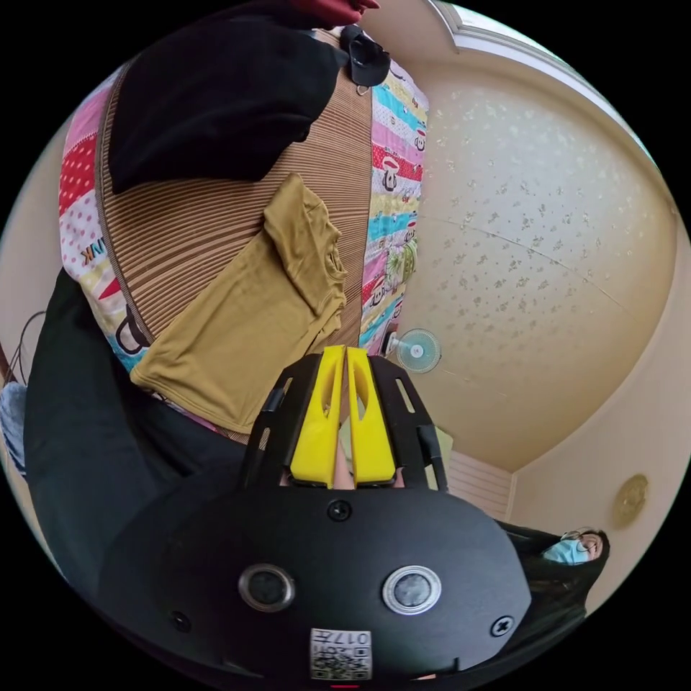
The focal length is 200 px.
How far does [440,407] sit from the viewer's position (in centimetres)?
280.4

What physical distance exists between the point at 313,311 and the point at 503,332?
198.9 centimetres

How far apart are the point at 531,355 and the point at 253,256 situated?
258.3 cm

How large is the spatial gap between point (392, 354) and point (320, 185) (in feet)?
6.552

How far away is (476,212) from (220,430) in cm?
221.6

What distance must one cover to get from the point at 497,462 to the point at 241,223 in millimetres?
4595

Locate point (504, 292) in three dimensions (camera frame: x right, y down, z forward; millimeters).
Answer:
(1475, -569, 1539)

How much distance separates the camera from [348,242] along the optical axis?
886 millimetres

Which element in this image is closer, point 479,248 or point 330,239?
point 330,239

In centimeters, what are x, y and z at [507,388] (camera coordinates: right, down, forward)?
(197.9, 44.8, 207.0)

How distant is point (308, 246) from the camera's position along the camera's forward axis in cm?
66.0

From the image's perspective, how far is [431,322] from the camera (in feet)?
7.021

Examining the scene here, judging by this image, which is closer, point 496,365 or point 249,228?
point 249,228

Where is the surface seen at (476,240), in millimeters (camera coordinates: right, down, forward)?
(1125, -987, 1420)

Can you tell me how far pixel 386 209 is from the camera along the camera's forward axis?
106.4 centimetres

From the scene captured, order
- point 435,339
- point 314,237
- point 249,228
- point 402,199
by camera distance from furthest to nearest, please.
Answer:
point 435,339
point 402,199
point 314,237
point 249,228

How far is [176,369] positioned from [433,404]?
10.076ft

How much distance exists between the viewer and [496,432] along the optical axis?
2.523 meters

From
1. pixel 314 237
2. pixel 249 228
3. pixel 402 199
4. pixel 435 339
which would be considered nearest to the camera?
pixel 249 228

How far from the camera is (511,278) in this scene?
1.435m

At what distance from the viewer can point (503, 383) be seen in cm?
206.6

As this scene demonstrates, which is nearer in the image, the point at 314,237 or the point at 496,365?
the point at 314,237

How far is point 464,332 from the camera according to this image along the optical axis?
2.004 meters
